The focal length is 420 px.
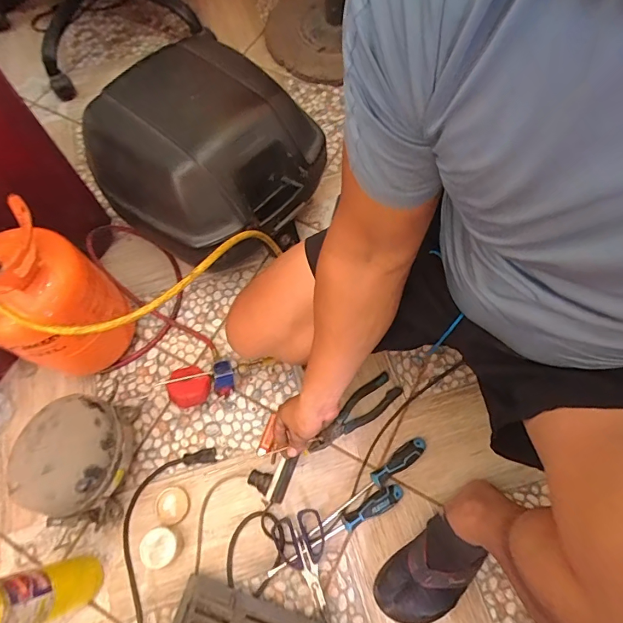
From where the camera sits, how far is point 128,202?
2.329 feet

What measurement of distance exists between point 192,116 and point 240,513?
2.252 ft

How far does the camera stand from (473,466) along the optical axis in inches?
29.12

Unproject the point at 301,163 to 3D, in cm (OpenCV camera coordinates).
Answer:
(-1.7, -26.5, 74.9)

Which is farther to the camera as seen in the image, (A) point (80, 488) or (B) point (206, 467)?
(B) point (206, 467)

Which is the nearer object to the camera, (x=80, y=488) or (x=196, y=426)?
(x=80, y=488)

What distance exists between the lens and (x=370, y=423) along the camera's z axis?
76.8 cm

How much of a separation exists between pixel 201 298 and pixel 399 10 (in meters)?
0.727

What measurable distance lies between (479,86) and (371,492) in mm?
655

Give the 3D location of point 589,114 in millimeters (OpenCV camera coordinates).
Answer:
(132, -93, 198)

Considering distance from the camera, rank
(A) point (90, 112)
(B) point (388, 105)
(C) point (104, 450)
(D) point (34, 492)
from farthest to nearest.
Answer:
(A) point (90, 112)
(C) point (104, 450)
(D) point (34, 492)
(B) point (388, 105)

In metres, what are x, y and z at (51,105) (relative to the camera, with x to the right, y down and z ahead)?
(-0.695, -0.550, 1.116)

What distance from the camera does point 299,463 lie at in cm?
73.8

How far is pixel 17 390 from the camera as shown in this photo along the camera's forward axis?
2.657 feet

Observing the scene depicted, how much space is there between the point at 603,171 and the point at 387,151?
0.132 meters

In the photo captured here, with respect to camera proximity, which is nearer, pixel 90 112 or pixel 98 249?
pixel 90 112

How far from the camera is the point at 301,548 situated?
26.61 inches

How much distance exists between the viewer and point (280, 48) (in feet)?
3.858

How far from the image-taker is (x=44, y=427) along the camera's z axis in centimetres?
61.3

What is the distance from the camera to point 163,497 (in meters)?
0.720

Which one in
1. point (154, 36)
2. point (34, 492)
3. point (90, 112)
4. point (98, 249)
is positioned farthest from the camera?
point (154, 36)

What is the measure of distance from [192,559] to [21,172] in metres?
0.694

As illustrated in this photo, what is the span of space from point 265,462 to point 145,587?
0.267 meters
